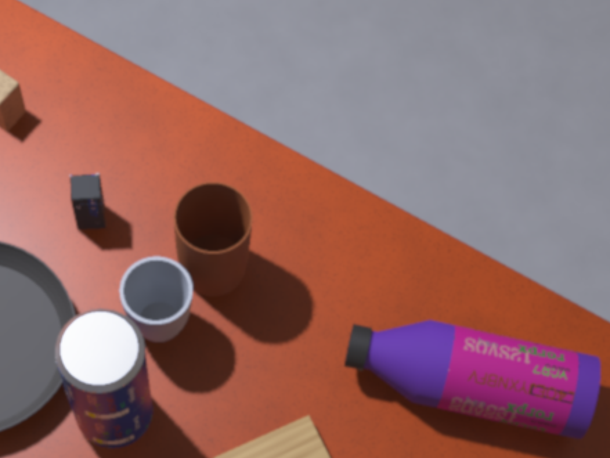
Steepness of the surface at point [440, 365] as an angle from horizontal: 21 degrees
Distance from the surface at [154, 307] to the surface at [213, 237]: 2.7 in
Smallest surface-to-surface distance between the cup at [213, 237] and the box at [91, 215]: 2.2 in
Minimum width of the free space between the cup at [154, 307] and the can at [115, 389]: 0.9 in
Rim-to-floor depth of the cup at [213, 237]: 3.1 in
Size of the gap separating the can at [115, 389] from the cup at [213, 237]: 3.0 in
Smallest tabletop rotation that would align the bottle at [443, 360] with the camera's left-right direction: 12 degrees
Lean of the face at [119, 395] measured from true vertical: 1 degree
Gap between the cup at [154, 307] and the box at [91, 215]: 2.3 in
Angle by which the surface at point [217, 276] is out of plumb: 1 degree
